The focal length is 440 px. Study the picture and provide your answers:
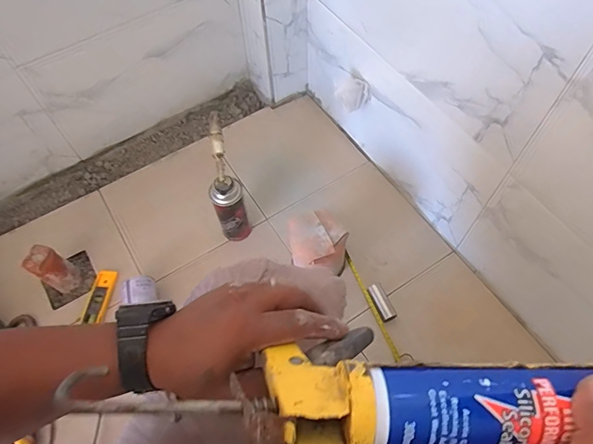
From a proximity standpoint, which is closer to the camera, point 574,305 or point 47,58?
point 574,305

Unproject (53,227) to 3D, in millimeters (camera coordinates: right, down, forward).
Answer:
(-586, 14, 1059)

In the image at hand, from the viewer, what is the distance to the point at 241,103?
1.256m

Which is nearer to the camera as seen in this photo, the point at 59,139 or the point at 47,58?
the point at 47,58

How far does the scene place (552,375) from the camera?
0.901ft

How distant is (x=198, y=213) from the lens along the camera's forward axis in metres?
1.062

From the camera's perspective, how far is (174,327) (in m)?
0.340

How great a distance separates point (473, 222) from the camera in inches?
33.00

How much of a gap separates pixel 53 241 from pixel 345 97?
2.481ft

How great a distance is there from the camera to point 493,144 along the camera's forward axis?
695 millimetres

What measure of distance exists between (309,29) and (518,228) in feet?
2.123

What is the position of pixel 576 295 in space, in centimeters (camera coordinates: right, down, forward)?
(45.7, 12.0, 70.5)

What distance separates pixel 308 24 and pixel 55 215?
2.494 feet

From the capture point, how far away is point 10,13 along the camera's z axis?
822 millimetres

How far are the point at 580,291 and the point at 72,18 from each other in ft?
3.466

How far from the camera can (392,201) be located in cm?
101.7

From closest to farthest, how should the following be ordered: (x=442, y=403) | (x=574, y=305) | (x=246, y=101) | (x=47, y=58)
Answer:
(x=442, y=403)
(x=574, y=305)
(x=47, y=58)
(x=246, y=101)

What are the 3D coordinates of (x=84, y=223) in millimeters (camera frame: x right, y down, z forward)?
(-516, 4, 1067)

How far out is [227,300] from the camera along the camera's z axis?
335 millimetres

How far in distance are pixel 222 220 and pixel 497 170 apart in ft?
1.755

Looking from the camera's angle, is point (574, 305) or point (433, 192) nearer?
point (574, 305)

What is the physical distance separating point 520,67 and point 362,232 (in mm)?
489

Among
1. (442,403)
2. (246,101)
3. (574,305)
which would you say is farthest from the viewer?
(246,101)
